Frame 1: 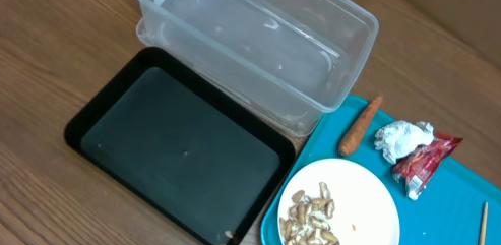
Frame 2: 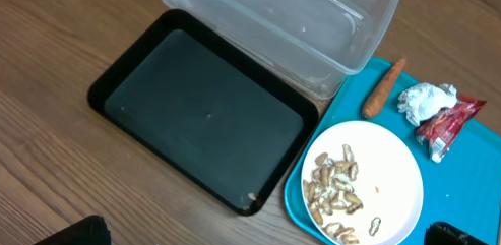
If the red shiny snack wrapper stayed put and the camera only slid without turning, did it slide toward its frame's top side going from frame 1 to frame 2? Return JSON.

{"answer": "no"}

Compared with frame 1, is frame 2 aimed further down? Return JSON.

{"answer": "yes"}

